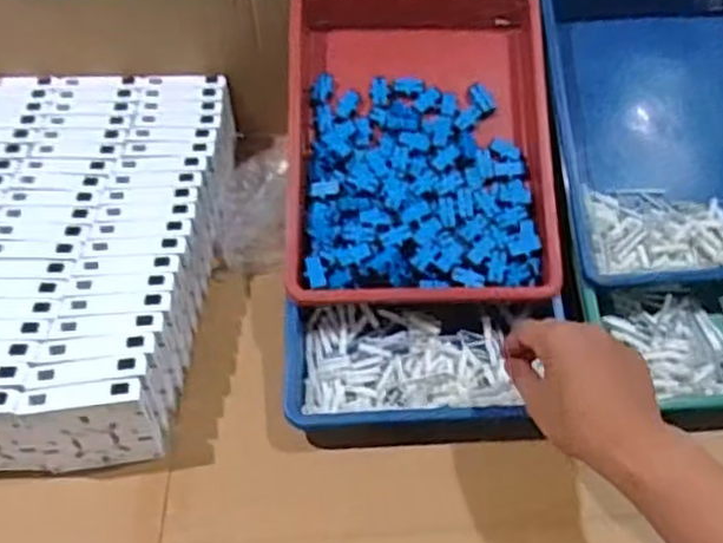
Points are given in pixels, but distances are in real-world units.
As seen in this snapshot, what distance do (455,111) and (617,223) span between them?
187 mm

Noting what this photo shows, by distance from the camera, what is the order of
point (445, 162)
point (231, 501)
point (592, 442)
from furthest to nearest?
point (445, 162) > point (231, 501) > point (592, 442)

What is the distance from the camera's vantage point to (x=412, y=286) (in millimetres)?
671

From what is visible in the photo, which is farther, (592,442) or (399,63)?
(399,63)

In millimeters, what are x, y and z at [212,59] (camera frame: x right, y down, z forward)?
(-156, -224, 838)

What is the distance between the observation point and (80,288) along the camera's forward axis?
64.8 cm

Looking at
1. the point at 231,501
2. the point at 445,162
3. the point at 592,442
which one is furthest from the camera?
the point at 445,162

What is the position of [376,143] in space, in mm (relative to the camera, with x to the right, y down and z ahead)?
(15, -120, 732)

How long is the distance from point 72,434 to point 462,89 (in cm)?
47.3

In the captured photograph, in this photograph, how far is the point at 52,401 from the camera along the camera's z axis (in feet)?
1.896

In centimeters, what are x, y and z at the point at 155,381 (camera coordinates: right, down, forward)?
(-16.4, 8.8, 62.8)

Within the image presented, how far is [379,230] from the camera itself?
2.239ft

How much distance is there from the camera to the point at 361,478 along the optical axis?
2.037 ft

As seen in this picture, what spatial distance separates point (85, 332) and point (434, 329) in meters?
0.288

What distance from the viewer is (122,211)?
0.709m

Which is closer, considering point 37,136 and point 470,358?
point 470,358

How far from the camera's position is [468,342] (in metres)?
0.672

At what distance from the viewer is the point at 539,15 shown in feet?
2.410

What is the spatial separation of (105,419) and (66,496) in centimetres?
7.8

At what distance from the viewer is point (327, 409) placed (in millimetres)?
644

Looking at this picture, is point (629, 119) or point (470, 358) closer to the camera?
point (470, 358)

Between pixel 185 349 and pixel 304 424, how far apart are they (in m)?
0.140

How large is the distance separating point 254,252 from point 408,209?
168 mm
